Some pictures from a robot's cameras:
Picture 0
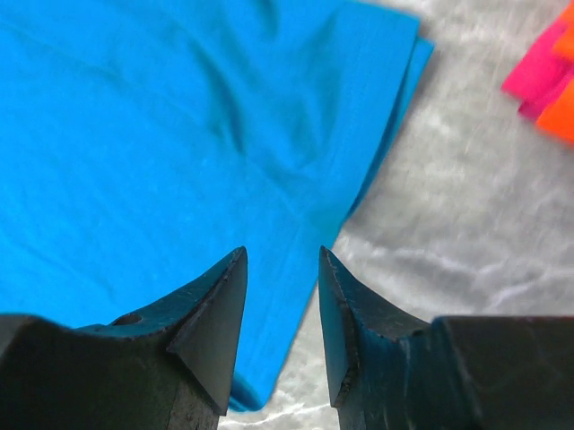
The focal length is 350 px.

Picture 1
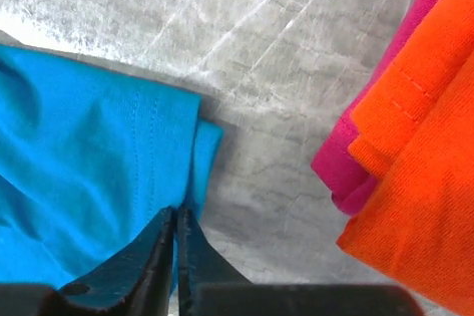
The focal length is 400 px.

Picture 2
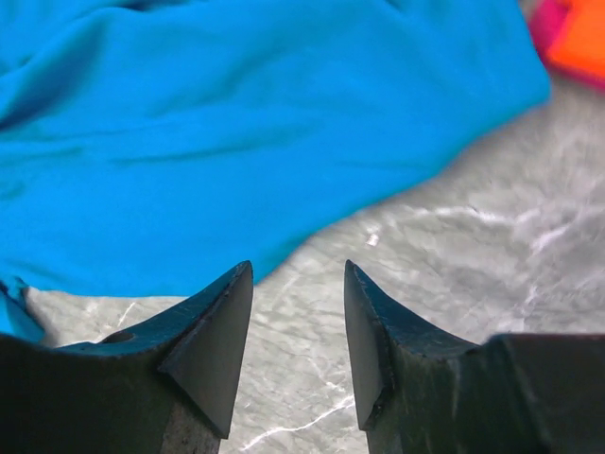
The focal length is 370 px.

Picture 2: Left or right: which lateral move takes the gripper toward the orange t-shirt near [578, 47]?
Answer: right
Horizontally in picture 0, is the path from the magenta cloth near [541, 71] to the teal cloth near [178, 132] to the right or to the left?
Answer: left
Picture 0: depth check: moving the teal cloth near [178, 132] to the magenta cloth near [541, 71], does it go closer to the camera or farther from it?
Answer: closer
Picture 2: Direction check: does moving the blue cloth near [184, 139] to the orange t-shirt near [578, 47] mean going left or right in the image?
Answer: right
